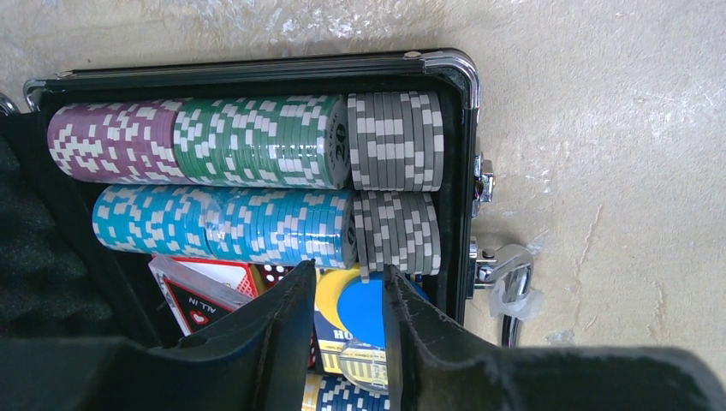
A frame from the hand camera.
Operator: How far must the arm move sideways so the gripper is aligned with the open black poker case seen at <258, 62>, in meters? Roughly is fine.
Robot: 0.04 m to the left.
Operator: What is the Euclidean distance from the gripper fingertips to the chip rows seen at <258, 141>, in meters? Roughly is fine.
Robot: 0.06 m.
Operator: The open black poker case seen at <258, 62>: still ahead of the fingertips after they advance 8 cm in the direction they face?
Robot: no
